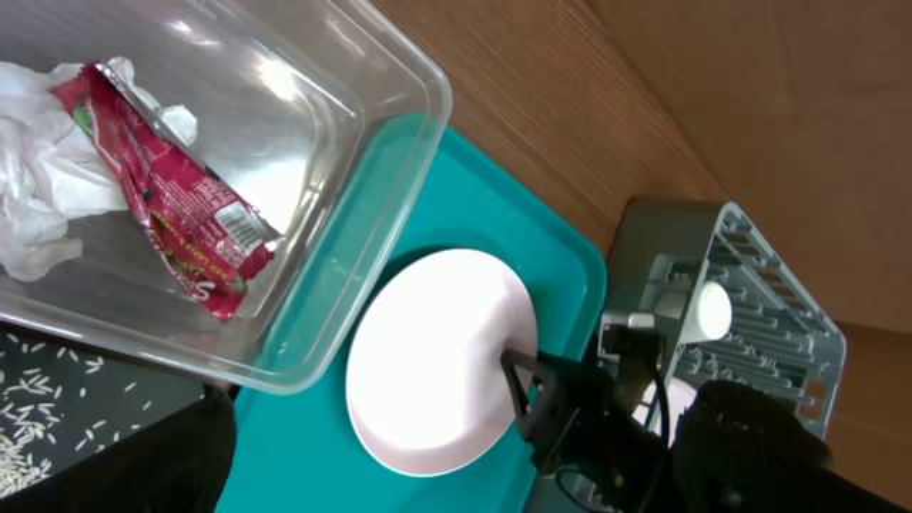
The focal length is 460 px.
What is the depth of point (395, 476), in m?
0.379
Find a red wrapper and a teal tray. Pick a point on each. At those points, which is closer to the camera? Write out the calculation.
Red wrapper: pixel (197, 220), depth ≈ 25.6 cm
Teal tray: pixel (305, 468), depth ≈ 33.3 cm
Compare the depths: 25.6 < 33.3
Closer to the camera: red wrapper
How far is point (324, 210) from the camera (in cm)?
31.5
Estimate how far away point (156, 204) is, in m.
0.233
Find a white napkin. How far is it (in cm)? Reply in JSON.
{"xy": [59, 183], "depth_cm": 21.5}
